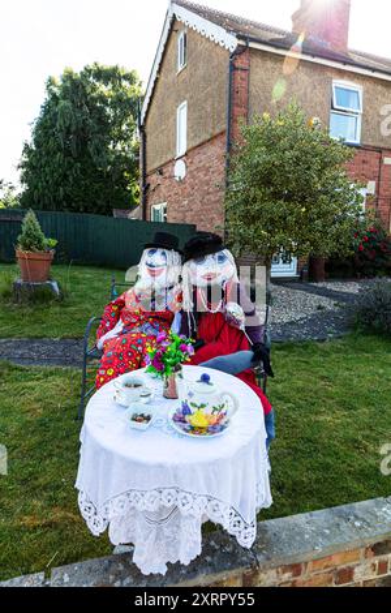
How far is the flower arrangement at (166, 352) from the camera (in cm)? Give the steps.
Edges: (147, 353), (192, 353)
True size ≈ 23.1 cm
Size in pixels = 192 - 147 = 45 px
Focal length ≈ 390 px
Distance from the camera = focal length × true size / size in pixels = 390 × 23.1 / 45 = 200.2 cm
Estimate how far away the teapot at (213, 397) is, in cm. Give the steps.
Edges: (209, 374), (209, 429)
True size ≈ 25.1 cm
Size in pixels = 429 - 374 = 55 px
Distance from the camera = focal length × true size / size in pixels = 390 × 25.1 / 55 = 178.0 cm
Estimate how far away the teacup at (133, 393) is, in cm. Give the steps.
Edges: (114, 393), (152, 393)
True size ≈ 18.8 cm
Size in pixels = 152 - 114 = 38 px
Distance from the camera = focal length × true size / size in pixels = 390 × 18.8 / 38 = 192.9 cm
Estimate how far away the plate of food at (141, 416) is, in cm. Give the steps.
Edges: (126, 415), (154, 415)
True size ≈ 12.4 cm
Size in pixels = 154 - 126 = 28 px
Distance from the camera = focal length × true size / size in pixels = 390 × 12.4 / 28 = 172.7 cm
